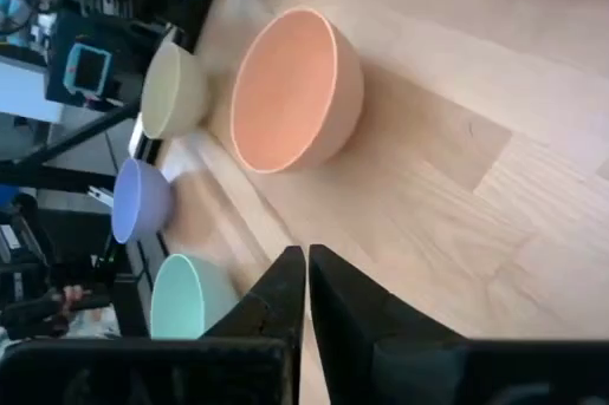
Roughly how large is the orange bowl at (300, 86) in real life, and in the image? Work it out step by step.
Actual size ≈ 14.1 cm
Edges: (297, 8), (297, 168)
Size in pixels = 168 - 8 = 160 px
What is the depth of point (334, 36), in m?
0.290
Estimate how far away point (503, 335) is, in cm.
24.2
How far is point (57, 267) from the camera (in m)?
0.778
